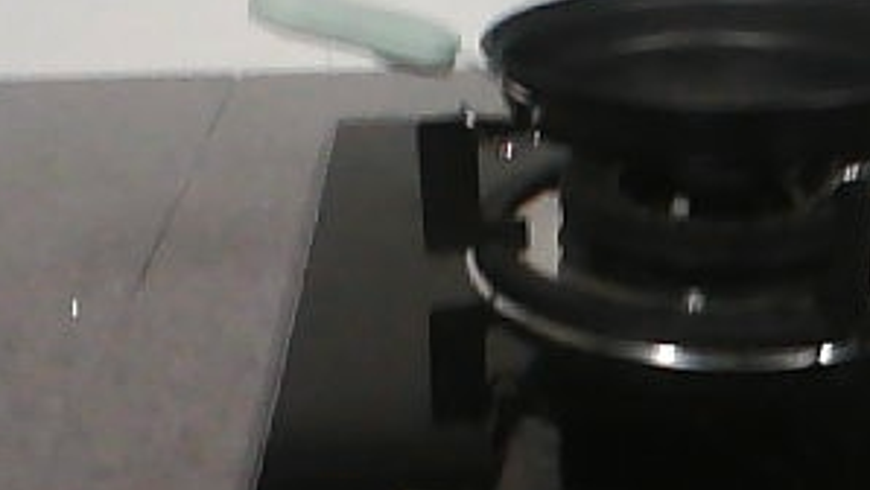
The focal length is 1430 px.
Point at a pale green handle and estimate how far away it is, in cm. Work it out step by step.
Location: (401, 39)
Opposite edges: (249, 0), (456, 53)
Apparent span = sqrt((456 - 249)^2 + (53 - 0)^2) = 214 px
Physical span: about 6.2 cm
Depth = focal length * physical span / apparent span = 1430 * 6.2 / 214 = 41.4 cm
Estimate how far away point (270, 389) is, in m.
0.44
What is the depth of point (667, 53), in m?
0.54
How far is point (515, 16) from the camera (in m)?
0.52
